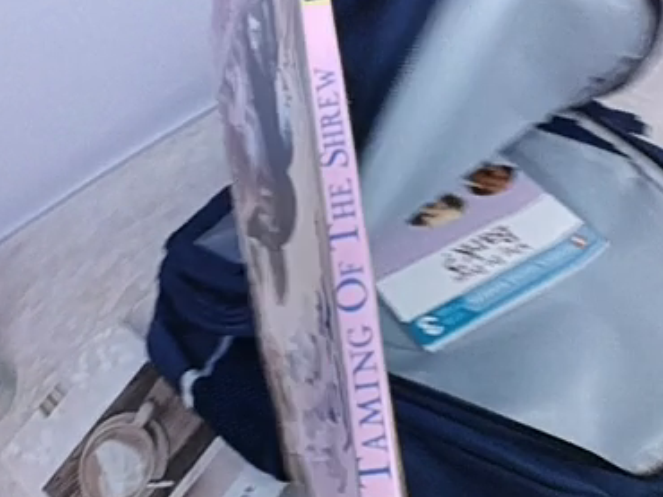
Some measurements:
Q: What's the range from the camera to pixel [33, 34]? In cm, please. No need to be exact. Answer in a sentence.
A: Relative to the camera, pixel [33, 34] sits at a depth of 58 centimeters.
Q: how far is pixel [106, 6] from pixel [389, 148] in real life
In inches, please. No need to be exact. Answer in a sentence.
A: Pixel [389, 148] and pixel [106, 6] are 18 inches apart.
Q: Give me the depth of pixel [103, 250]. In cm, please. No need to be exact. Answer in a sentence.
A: In this image, the depth of pixel [103, 250] is roughly 62 centimeters.
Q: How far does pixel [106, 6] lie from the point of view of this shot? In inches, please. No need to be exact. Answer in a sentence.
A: The z-distance from the camera to pixel [106, 6] is 24 inches.
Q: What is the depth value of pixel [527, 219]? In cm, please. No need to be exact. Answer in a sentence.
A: The camera is separated from pixel [527, 219] by 42 centimeters.
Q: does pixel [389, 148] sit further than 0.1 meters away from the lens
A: Yes.
